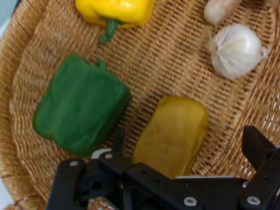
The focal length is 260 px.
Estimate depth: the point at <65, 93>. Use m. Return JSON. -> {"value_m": 0.224}
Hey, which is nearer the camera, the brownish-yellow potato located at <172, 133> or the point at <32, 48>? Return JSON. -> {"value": "brownish-yellow potato located at <172, 133>"}
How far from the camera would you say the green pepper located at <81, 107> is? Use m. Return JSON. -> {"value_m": 0.222}
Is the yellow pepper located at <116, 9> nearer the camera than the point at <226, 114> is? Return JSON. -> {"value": true}
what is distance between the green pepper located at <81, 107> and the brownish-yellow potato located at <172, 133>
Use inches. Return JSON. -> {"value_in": 3.1}
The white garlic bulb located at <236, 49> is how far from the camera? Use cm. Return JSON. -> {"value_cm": 23.7}
